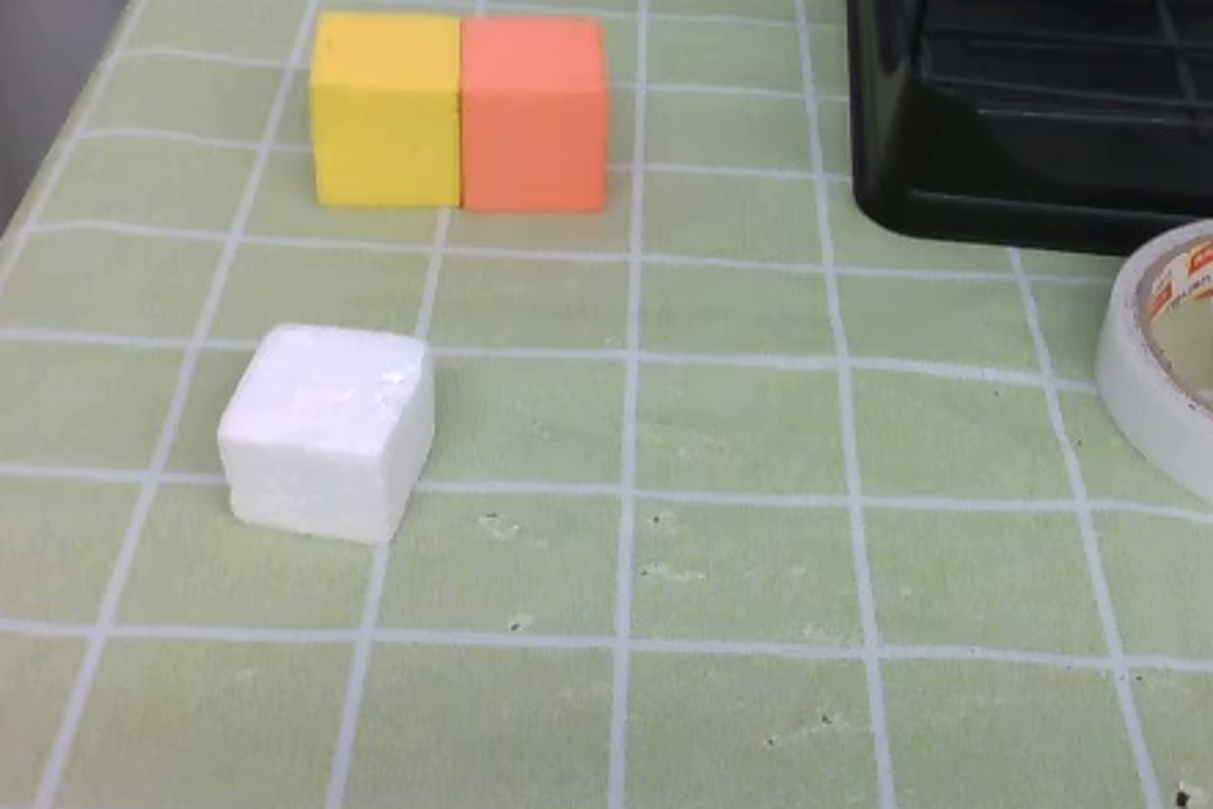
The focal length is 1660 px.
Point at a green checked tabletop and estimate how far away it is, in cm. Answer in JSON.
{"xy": [683, 612], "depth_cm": 32.5}
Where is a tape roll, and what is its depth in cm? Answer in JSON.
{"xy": [1197, 438], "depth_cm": 35.5}
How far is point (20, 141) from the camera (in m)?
0.68
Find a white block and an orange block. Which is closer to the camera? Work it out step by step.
White block: at (325, 433), depth ~ 32.1 cm
Orange block: at (534, 108), depth ~ 40.3 cm
Compare the depths: 32.1 < 40.3
Answer: white block
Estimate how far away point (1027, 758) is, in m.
0.30
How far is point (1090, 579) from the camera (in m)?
0.34
